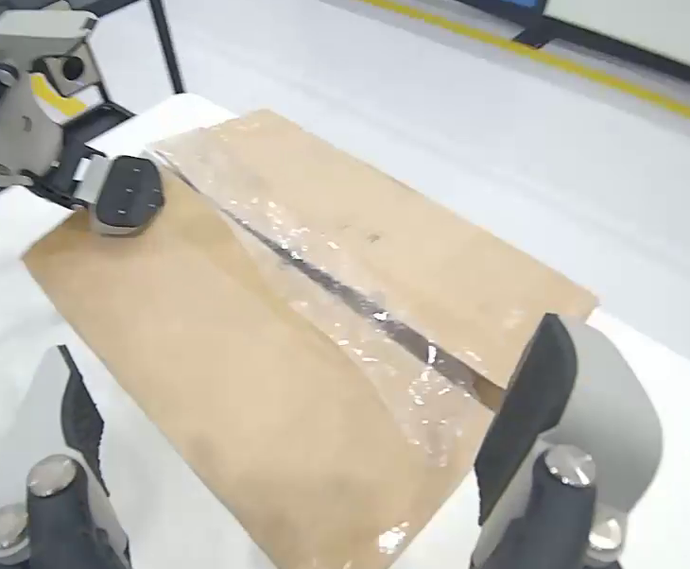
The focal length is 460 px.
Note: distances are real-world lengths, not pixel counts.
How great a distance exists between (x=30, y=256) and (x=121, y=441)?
17.4cm

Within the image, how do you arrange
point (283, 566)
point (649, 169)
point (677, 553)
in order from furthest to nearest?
point (649, 169), point (677, 553), point (283, 566)

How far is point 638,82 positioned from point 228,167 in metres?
2.269

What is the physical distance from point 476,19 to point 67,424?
2684 mm

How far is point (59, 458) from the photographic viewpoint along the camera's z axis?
76 mm

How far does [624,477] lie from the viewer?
0.257ft

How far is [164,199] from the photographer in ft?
1.019

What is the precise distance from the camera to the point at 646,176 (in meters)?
1.608

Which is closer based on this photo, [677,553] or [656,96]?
[677,553]

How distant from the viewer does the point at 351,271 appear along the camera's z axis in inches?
11.09

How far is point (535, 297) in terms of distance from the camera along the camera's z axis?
0.905ft

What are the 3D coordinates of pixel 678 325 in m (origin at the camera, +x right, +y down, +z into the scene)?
(0.891, 0.116, 1.233)

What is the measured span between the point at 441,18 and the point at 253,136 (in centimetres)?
233.5

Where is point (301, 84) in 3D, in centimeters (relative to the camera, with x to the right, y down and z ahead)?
(-19.2, -82.6, 190.4)

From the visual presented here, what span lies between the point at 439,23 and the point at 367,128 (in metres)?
0.955

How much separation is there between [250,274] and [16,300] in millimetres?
334

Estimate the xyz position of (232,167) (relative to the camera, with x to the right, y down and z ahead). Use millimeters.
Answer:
(-86, -85, 339)

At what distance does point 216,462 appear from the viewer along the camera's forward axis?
21.4cm

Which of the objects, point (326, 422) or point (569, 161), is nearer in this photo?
point (326, 422)

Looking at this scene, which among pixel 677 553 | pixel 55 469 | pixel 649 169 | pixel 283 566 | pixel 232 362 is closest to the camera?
pixel 55 469

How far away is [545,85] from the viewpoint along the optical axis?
1946mm

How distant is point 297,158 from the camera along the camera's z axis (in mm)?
355

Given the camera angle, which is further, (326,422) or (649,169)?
(649,169)
